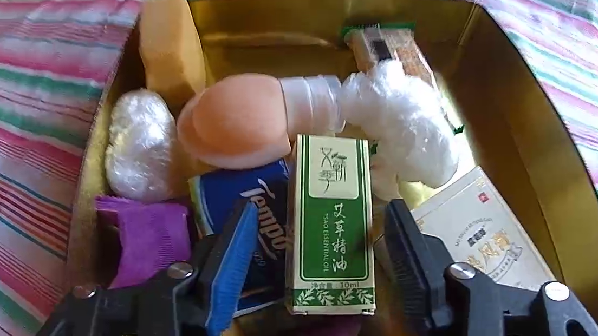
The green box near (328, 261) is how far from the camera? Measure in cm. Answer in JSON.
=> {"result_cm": 11.2}
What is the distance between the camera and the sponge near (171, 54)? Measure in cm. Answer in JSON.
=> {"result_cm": 17.3}
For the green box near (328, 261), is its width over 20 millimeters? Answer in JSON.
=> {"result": true}
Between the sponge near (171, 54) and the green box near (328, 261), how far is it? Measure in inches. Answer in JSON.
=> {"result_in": 5.4}
